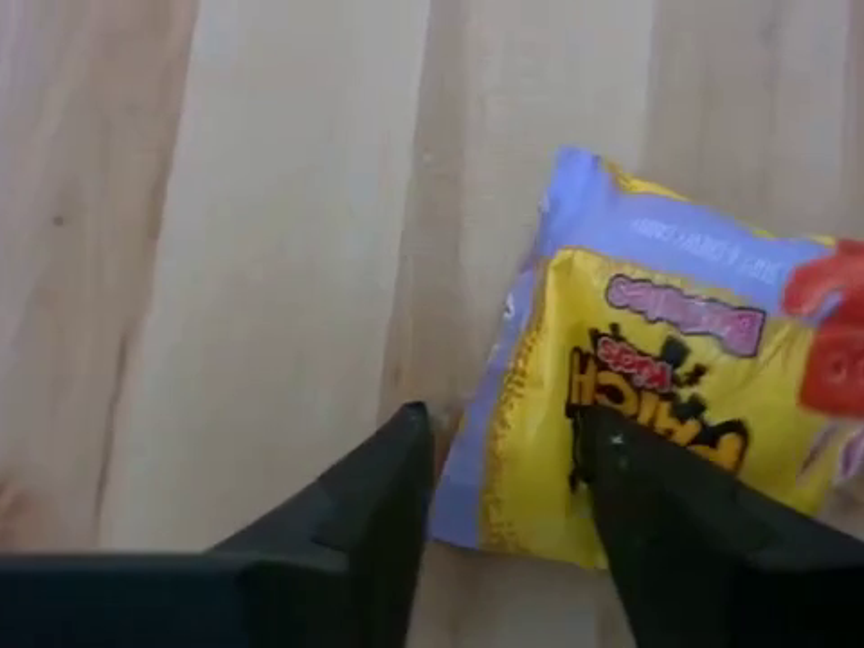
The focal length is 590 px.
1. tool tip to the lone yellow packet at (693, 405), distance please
About 3.5cm straight-line.
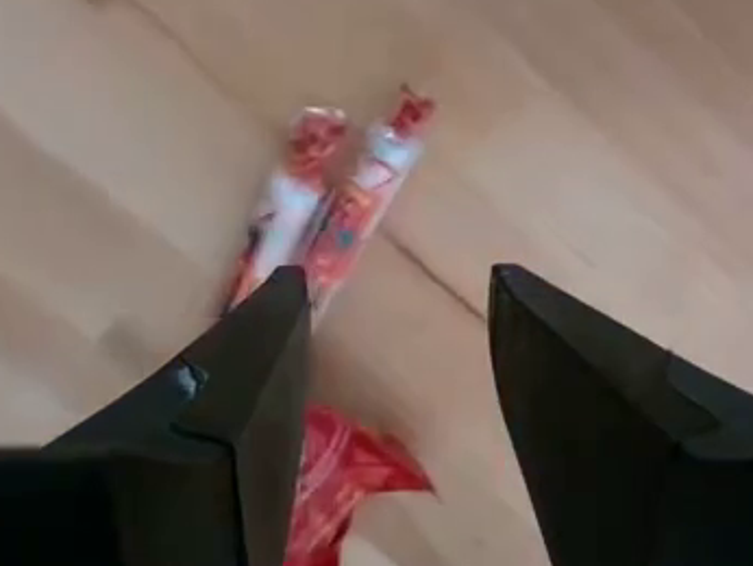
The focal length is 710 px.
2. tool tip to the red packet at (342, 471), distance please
About 8.9cm straight-line.
